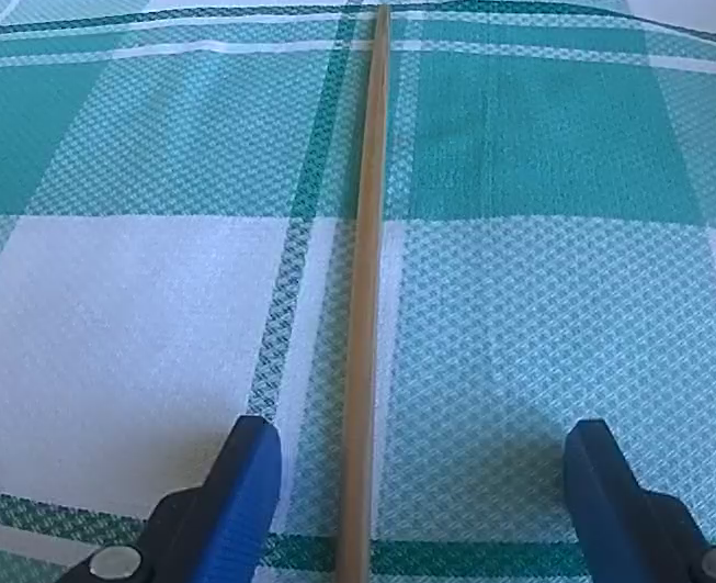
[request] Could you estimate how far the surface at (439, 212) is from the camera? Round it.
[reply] Approximately 16 centimetres
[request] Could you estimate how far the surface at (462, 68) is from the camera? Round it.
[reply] Approximately 19 centimetres
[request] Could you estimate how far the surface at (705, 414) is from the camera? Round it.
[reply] Approximately 12 centimetres
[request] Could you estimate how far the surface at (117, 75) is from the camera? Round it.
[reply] Approximately 20 centimetres
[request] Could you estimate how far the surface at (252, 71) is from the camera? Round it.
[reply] Approximately 20 centimetres
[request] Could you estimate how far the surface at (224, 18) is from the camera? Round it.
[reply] Approximately 22 centimetres
